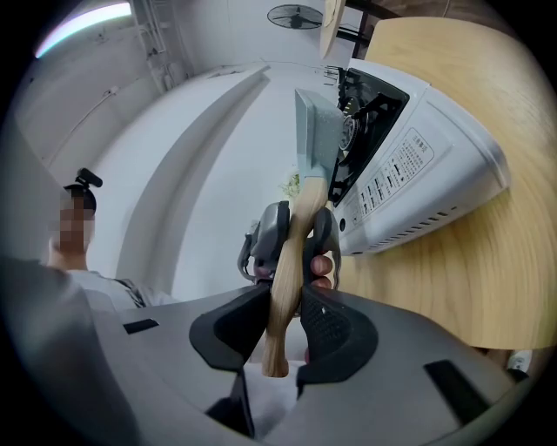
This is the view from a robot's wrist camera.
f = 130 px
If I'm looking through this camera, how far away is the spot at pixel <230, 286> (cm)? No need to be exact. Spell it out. thirty-nine centimetres
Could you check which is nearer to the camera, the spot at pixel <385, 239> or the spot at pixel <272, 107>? the spot at pixel <385, 239>
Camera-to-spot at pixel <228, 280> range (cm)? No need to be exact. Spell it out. thirty-nine centimetres
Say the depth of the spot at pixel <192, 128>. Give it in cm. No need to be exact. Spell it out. fifty-five centimetres
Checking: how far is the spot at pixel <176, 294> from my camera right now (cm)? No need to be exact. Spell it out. thirty-six centimetres
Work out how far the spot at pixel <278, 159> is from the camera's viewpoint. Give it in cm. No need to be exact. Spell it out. sixty-two centimetres
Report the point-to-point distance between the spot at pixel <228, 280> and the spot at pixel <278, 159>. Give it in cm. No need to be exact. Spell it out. fifty-seven centimetres
